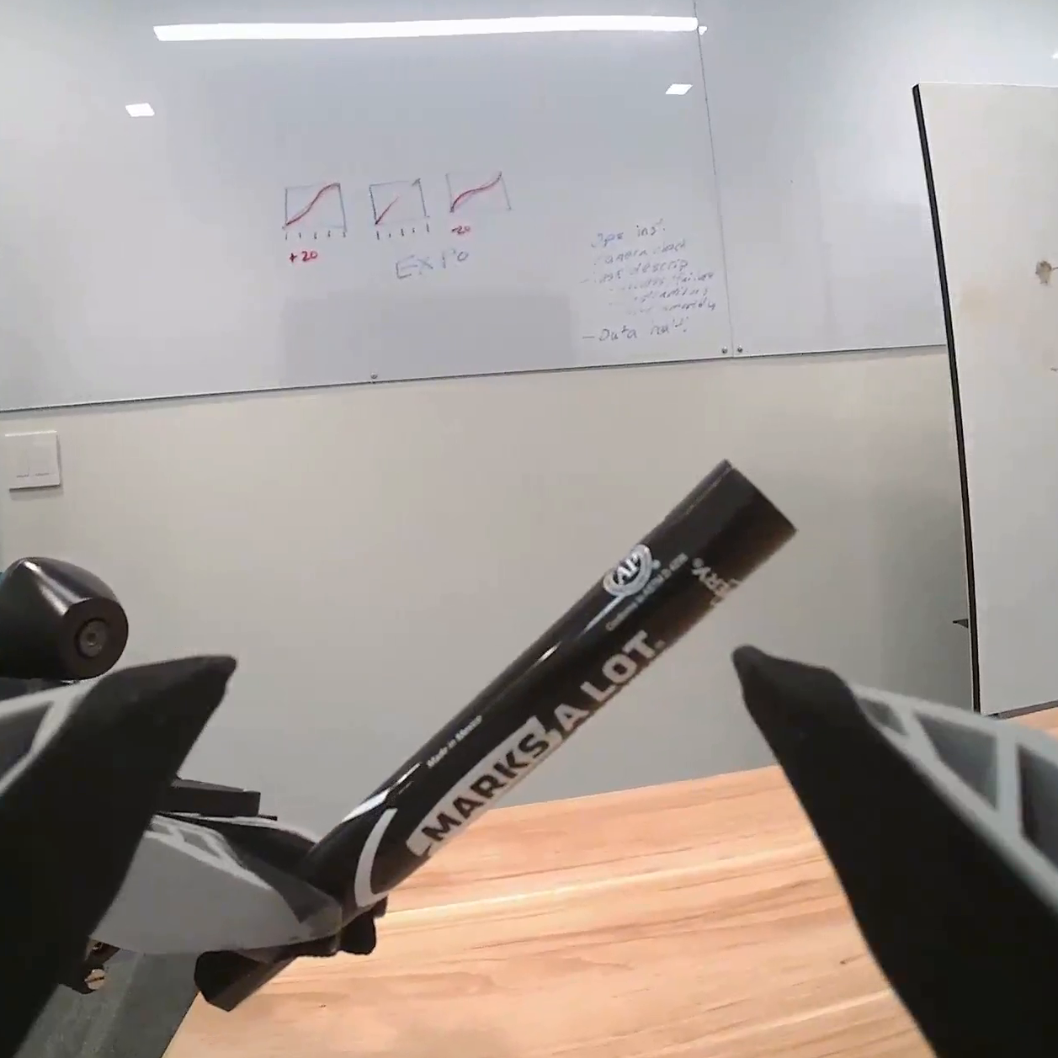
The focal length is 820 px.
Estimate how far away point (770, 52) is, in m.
2.025
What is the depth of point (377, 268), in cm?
190.0
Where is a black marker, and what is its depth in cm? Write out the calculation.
Pixel: (725, 526)
Opposite edges: (511, 663), (574, 730)
Size in the image = √((574 − 511)² + (730 − 663)²) = 92 px
Real size ≈ 1.7 cm
Distance from the camera = focal length × real size ÷ size in the image = 820 × 1.7 ÷ 92 = 15.2 cm
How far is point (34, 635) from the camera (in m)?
0.234
